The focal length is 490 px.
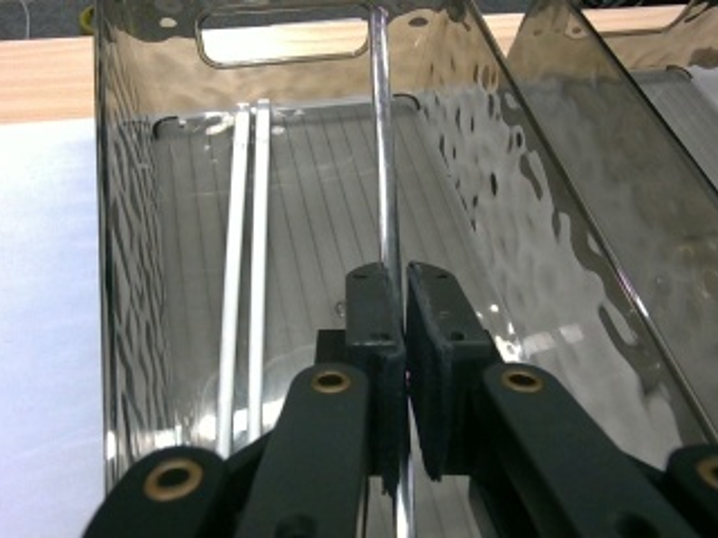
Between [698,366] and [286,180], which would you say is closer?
[698,366]

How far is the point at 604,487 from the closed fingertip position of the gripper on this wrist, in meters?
0.067

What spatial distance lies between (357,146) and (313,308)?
99 mm

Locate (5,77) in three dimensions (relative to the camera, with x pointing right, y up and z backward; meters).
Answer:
(-0.210, 0.114, -0.284)

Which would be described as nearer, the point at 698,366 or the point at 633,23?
the point at 698,366

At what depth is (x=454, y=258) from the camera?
0.775 feet

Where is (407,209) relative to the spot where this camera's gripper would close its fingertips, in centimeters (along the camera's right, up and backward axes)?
(1.5, 3.7, -13.5)

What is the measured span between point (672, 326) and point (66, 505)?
243 millimetres

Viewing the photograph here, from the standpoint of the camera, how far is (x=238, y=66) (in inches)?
9.75

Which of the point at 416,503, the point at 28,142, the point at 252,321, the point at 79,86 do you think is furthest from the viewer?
the point at 79,86

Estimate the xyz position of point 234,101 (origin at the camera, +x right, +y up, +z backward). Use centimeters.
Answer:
(-6.8, 9.1, -26.4)

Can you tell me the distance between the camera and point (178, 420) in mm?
185

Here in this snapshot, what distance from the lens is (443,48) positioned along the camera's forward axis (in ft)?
0.798

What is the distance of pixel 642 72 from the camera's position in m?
0.331

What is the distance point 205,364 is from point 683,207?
0.198 metres

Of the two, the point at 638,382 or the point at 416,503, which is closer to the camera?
the point at 638,382

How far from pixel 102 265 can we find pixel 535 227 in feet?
0.501

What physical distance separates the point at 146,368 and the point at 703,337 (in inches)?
8.09

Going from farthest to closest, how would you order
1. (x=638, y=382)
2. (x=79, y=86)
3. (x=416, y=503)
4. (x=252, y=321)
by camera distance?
(x=79, y=86)
(x=252, y=321)
(x=416, y=503)
(x=638, y=382)

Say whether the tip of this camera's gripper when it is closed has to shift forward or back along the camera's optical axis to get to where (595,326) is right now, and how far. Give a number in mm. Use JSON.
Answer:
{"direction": "forward", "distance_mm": 54}

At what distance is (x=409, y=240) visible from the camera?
238 mm

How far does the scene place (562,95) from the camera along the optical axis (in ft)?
0.799

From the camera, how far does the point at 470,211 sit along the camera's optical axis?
243 mm

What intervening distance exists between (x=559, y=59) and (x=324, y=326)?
175 mm

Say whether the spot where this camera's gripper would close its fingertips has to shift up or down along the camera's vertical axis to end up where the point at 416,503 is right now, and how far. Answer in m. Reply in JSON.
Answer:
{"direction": "down", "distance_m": 0.081}

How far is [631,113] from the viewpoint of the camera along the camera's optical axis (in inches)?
8.04

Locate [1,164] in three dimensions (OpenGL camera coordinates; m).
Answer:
(-0.174, 0.051, -0.233)
